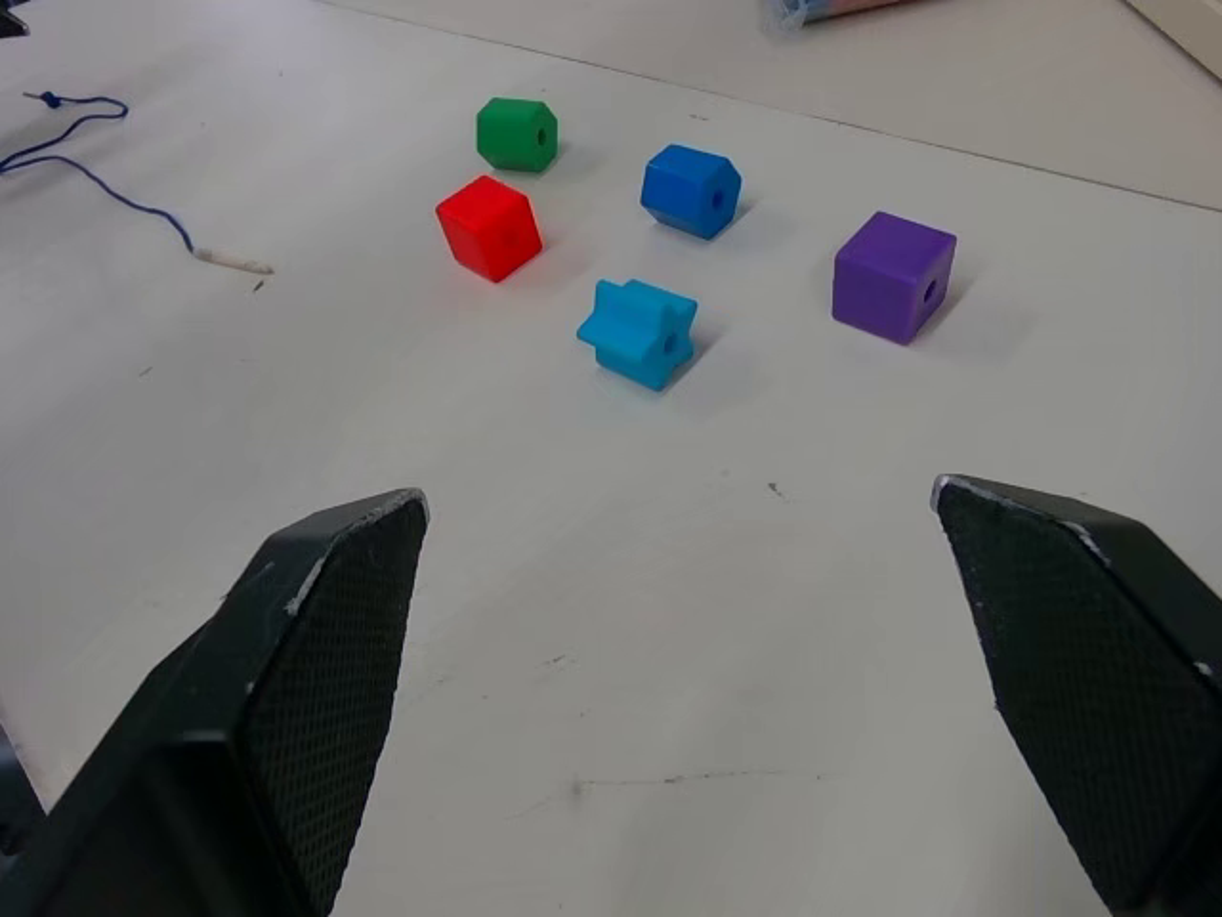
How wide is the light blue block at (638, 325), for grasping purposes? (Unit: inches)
Approximately 1.4 in
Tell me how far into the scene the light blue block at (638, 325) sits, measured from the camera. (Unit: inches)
Approximately 9.6 in
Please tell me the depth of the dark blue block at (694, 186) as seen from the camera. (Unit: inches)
Approximately 11.2 in
